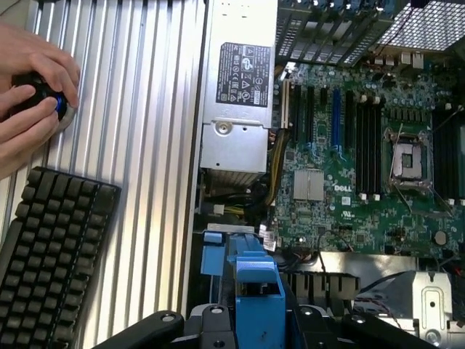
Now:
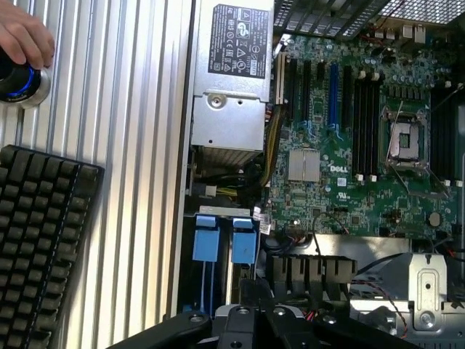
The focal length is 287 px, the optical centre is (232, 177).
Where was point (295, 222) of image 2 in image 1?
[300, 240]
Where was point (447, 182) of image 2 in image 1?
[451, 201]
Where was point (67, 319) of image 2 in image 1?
[83, 329]
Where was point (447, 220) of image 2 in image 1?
[454, 239]
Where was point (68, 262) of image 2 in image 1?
[86, 276]
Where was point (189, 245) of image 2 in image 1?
[198, 260]
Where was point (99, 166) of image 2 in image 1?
[117, 185]
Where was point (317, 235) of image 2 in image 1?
[322, 252]
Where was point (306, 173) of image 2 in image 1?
[310, 192]
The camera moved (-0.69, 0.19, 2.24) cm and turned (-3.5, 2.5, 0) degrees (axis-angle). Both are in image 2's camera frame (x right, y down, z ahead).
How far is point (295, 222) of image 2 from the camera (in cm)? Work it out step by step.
Same point in image 1: (300, 240)
Lens distortion: small
Corrected for the turn = (300, 240) rotated by (3.5, -2.5, 0) degrees = (286, 221)
Parallax in x = 286 - 295 = -9 px, too small to triangulate
Estimated depth ~ 38.2 cm
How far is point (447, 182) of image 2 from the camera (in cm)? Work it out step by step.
Same point in image 1: (451, 201)
Lens distortion: small
Corrected for the turn = (451, 201) rotated by (3.5, -2.5, 0) degrees = (431, 183)
Parallax in x = 431 - 447 = -16 px
Pixels from centre = 431 - 232 = 199 px
Depth = (focal length * move right - pixels from centre * move ahead) / parallax = (287 * (-0.69) - 199 * 2.24) / (-16) = (-198.03 - 445.76) / (-16) = -643.79 / (-16) = 40.2 cm
